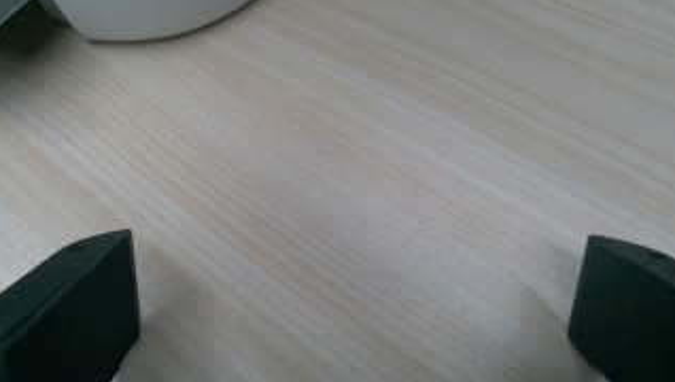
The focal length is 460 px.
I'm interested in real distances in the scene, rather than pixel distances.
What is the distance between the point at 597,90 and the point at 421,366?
95mm

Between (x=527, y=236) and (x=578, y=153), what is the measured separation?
3.0cm

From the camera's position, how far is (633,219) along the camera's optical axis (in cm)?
11.6

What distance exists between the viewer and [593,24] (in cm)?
15.0

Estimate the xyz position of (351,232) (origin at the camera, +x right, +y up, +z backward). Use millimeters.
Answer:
(3, -10, -110)

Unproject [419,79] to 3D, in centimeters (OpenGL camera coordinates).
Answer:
(2.3, 3.2, -13.5)

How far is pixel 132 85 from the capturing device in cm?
12.8

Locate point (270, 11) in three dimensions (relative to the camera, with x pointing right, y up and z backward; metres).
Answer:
(-0.021, 0.056, -0.145)

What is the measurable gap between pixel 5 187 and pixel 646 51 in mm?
183

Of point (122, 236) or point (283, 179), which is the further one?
point (283, 179)

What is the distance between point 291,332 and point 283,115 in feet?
0.192

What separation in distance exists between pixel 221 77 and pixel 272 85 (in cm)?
1.5

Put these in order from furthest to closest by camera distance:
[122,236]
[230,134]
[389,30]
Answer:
1. [389,30]
2. [230,134]
3. [122,236]

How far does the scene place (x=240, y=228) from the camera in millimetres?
109

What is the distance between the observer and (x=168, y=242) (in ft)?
0.346

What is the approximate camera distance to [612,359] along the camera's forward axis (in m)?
0.079

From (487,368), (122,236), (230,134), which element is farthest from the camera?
(230,134)

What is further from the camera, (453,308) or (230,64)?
(230,64)

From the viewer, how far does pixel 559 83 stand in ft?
0.450

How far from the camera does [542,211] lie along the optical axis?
11.6 cm

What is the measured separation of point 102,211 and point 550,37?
137 millimetres

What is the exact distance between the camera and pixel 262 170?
0.383 ft

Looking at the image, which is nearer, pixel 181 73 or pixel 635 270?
pixel 635 270
